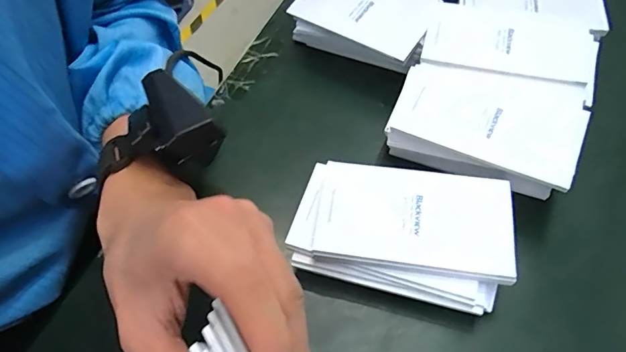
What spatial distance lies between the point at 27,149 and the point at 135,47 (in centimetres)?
11.0

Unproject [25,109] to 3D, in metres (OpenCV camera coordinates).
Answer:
(-0.150, -0.035, 0.228)

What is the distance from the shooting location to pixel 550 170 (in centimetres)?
31.2

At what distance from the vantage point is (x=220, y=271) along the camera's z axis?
170 mm

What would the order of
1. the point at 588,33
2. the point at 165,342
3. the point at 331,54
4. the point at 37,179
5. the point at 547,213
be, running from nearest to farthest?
the point at 165,342 → the point at 37,179 → the point at 547,213 → the point at 588,33 → the point at 331,54

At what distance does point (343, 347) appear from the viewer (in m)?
0.267

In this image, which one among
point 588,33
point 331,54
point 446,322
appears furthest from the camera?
point 331,54

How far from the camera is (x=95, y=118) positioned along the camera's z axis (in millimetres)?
298

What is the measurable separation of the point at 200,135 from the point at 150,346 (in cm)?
11.5

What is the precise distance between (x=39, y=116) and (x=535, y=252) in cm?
32.0

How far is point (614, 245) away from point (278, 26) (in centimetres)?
34.4

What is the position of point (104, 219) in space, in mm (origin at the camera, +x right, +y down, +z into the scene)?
(-121, 25, 255)

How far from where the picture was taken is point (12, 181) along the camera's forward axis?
234 millimetres

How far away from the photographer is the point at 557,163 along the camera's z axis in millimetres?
309

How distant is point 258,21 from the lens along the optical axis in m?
1.531

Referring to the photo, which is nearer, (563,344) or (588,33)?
(563,344)

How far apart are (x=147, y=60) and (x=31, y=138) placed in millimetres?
105

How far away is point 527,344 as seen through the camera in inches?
10.53

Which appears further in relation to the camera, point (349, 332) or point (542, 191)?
point (542, 191)

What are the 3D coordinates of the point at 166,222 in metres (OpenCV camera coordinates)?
(-0.064, 0.020, 0.191)

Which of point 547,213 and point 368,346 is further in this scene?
point 547,213

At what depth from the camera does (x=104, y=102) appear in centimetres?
29.3

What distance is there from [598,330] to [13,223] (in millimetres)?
355
